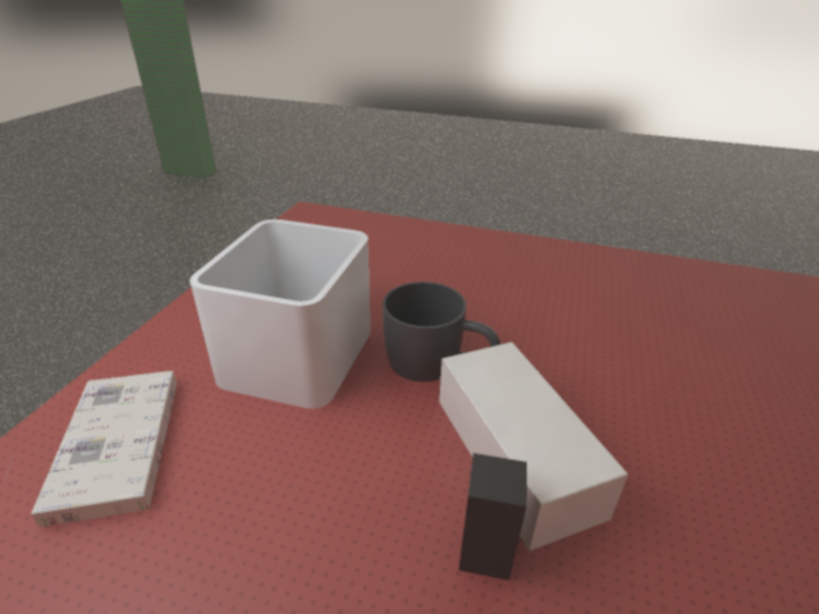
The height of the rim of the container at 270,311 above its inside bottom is 10.5 centimeters.
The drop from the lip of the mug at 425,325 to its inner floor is 6.5 centimeters.
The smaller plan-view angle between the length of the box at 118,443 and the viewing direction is 13 deg.
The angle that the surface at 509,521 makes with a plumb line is 0 deg.
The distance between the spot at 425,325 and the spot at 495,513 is 26.3 centimeters.
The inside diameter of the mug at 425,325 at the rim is 7.3 centimeters.
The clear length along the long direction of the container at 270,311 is 12.7 centimeters.
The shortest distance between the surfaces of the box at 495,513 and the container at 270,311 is 16.5 centimeters.
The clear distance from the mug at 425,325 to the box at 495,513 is 14.9 centimeters.
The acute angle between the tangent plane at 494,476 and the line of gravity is 90 deg.
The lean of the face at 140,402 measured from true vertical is 90 deg.
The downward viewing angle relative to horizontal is 34 deg.
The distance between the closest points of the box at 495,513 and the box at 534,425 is 0.6 centimeters.
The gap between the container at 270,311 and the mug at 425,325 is 2.5 centimeters.
